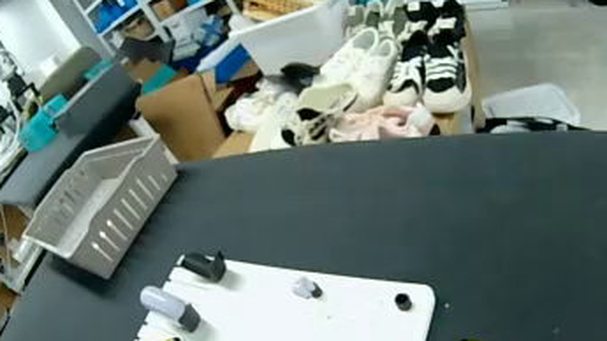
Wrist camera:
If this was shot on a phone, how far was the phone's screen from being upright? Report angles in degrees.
around 35 deg

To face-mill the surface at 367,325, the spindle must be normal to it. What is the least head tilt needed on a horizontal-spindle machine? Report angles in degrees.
around 90 deg

